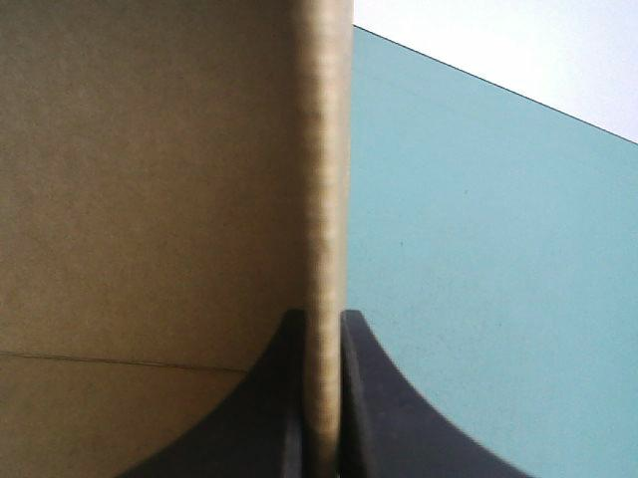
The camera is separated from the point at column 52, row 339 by 18.8 cm.
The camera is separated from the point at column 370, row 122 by 47.7 cm.
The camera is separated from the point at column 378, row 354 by 9.7 cm.
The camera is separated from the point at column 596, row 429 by 40.6 cm.
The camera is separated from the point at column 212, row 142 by 16.6 cm.
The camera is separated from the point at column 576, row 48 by 56.7 cm.
